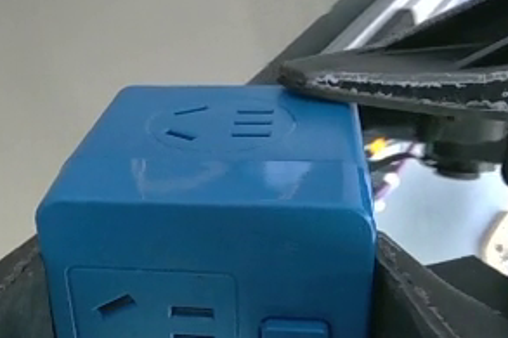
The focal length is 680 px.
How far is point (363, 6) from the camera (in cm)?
56.9
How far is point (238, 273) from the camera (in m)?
0.115
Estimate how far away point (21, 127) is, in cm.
35.4
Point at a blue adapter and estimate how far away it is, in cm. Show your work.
Position in the image: (207, 222)
Edges: (44, 255), (371, 278)
Apparent span = √((371 − 44)² + (278 − 255)²) = 328 px
True span ≈ 5.7 cm
Depth = focal length × true span / apparent span = 680 × 5.7 / 328 = 11.8 cm
